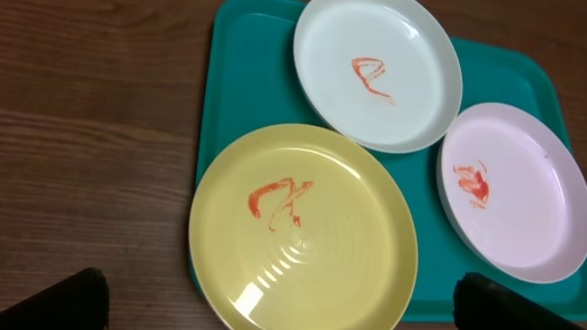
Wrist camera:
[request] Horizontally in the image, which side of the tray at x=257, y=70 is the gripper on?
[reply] right
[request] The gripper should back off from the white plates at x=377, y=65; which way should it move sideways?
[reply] left
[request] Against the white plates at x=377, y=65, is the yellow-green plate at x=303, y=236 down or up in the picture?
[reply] down
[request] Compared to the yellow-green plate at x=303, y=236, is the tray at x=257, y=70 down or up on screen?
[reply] up
